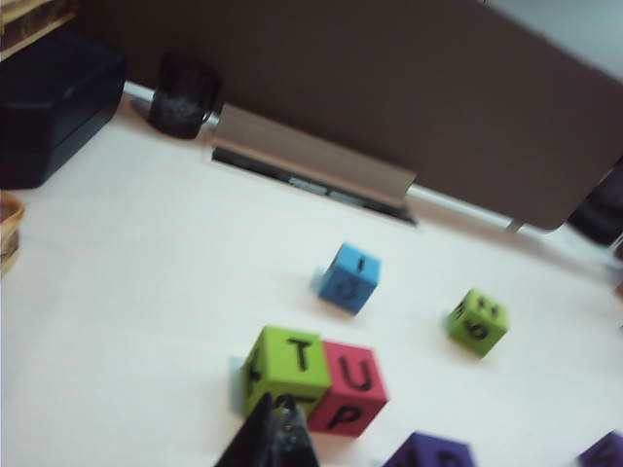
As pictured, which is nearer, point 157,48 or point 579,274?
point 157,48

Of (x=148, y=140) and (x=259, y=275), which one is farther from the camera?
(x=148, y=140)

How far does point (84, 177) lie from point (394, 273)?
0.401 meters

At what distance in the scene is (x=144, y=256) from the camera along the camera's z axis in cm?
42.8

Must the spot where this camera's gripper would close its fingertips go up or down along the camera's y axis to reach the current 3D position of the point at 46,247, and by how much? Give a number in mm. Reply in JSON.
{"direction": "up", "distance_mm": 27}

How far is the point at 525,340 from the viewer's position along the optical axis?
621 mm

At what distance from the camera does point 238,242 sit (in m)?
0.511

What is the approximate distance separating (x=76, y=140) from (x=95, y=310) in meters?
0.232

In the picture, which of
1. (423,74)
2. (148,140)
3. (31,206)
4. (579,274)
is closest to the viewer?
(31,206)

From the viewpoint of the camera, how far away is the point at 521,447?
44.5cm

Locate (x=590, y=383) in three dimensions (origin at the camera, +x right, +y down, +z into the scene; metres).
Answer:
(0.368, 0.203, 0.604)

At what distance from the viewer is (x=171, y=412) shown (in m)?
0.315

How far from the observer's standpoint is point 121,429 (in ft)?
0.955

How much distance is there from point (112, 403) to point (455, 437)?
0.301 meters

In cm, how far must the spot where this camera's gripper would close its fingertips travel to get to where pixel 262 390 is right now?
23.6

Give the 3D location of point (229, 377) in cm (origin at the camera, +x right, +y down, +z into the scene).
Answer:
(-7.3, 11.6, 35.9)

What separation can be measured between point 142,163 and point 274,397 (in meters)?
0.370

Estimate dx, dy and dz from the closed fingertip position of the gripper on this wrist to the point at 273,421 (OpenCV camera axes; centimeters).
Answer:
(0.0, 0.0, -0.4)

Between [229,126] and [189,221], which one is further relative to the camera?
[229,126]

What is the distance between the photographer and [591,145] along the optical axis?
879 mm

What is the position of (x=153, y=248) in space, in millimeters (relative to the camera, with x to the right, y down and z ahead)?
(-166, 14, 442)

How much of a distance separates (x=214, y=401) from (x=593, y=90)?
2.741 feet

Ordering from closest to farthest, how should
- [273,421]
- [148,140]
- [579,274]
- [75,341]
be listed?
[273,421] < [75,341] < [148,140] < [579,274]

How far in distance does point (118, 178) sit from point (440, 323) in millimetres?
427

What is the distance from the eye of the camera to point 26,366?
0.296 metres

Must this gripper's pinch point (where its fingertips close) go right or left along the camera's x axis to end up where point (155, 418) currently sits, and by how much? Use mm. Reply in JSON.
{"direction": "left", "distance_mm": 104}

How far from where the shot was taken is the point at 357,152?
0.812m
